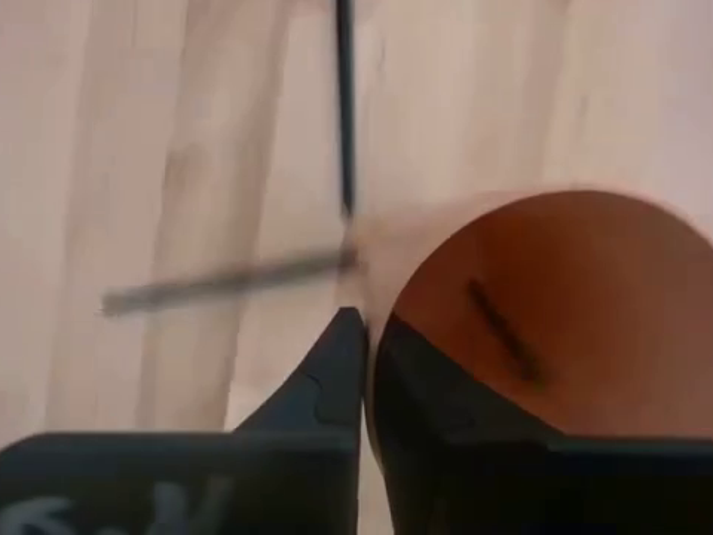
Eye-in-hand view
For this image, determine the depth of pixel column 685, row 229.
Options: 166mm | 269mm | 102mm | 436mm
102mm
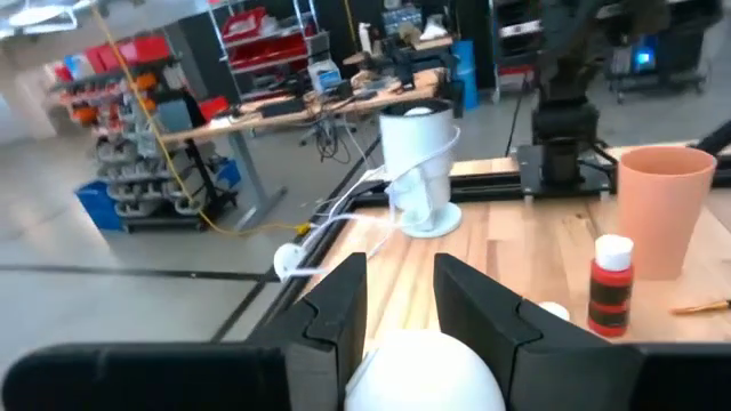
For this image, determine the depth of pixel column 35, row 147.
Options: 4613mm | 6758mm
4613mm
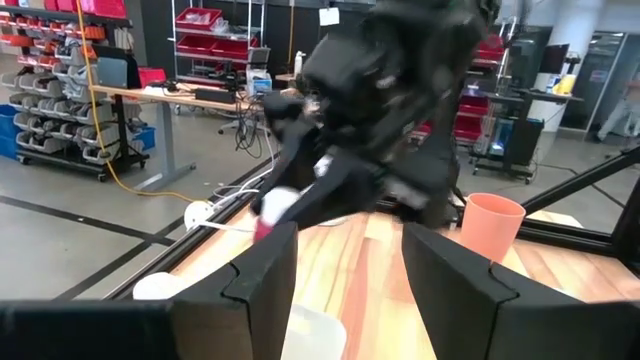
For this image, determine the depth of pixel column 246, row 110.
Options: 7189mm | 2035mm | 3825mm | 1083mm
2035mm
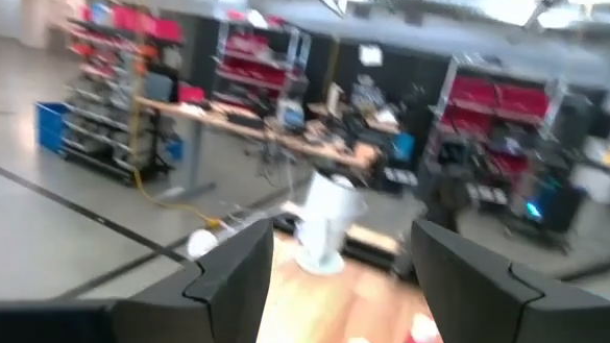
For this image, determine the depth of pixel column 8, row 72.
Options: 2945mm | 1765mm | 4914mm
4914mm
